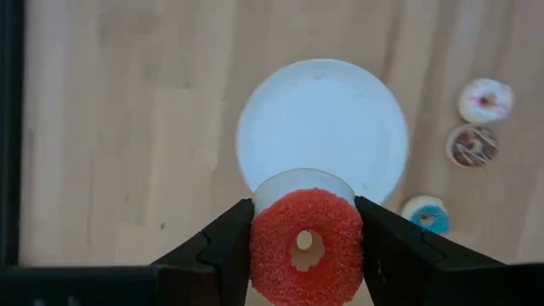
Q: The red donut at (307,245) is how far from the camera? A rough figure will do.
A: 0.09 m
